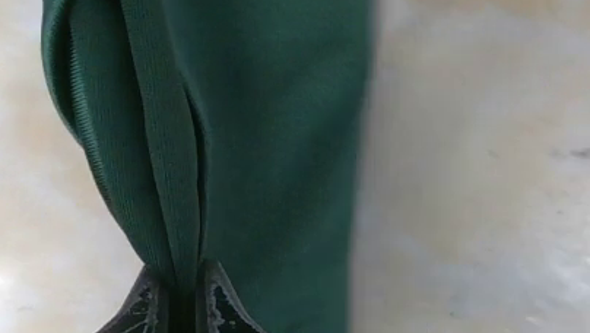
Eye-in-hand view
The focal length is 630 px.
Looking at the spot at pixel 513,9 and the spot at pixel 139,10, the one further back is the spot at pixel 513,9.
The front-to-back separation from the spot at pixel 142,72 back to the spot at pixel 400,171 is 2.1 inches.
The scene depth at the spot at pixel 79,184 is 7.9 inches.
Between the spot at pixel 506,205 and the spot at pixel 170,282, the one more in the foreground is the spot at pixel 170,282.
The actual distance between the spot at pixel 513,9 and the spot at pixel 79,184 is close to 5.4 inches.
The vector from the spot at pixel 506,205 to the spot at pixel 139,10 has a length of 4.2 inches.
